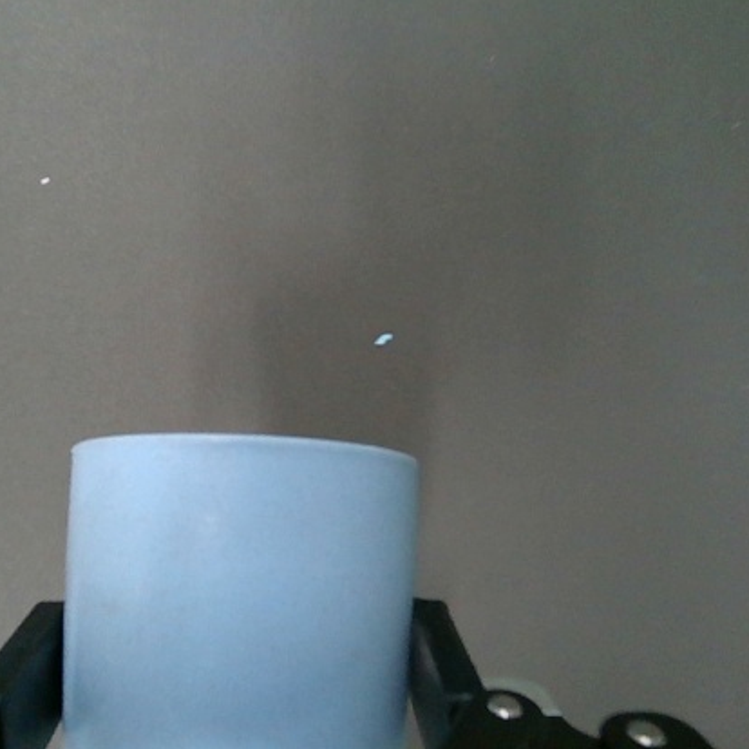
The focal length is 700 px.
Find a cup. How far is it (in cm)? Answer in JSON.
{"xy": [241, 567], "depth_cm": 11.1}
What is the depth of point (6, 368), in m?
0.287
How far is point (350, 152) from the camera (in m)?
0.302
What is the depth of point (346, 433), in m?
0.298
